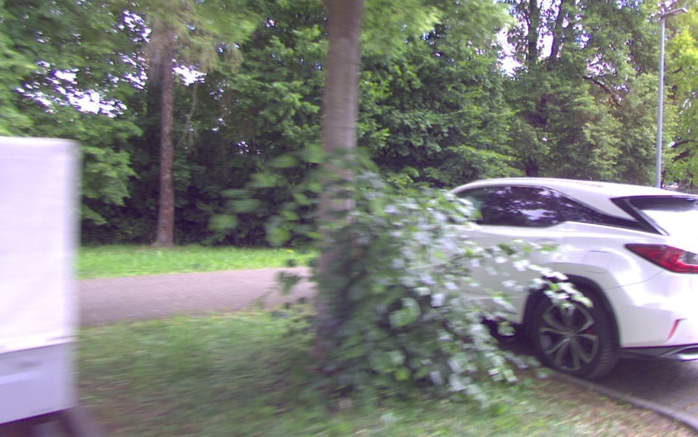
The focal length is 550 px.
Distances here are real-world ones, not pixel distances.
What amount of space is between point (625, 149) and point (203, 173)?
13.2 meters

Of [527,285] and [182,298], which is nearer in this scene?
[527,285]

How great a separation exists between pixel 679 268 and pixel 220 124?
13.1 meters

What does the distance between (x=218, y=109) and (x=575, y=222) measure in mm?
13209

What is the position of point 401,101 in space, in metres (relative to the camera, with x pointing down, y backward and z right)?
(-3.25, -15.69, 1.52)

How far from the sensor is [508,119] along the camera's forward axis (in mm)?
18291

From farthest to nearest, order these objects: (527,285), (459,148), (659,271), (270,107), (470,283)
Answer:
(459,148) → (270,107) → (470,283) → (527,285) → (659,271)

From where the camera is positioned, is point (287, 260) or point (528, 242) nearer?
point (287, 260)

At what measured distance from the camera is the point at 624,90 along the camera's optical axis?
1862 cm

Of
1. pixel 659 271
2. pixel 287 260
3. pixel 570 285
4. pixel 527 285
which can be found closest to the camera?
pixel 287 260

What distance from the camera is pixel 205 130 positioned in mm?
18315

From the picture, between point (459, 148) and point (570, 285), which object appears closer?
point (570, 285)

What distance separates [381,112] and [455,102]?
9.88 ft

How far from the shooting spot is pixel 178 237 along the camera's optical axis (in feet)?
54.1

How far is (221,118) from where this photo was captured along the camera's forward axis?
15.0m

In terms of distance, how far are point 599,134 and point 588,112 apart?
2.71 feet

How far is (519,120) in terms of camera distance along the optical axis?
17784mm

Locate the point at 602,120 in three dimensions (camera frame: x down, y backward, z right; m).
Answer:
(-3.07, -17.15, 8.23)

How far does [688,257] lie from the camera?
393cm

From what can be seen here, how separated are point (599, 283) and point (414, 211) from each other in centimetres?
182

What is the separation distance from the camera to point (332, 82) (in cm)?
408

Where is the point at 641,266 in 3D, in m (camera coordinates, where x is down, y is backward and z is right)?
(0.35, -4.02, 2.23)

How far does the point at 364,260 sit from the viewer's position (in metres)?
3.63
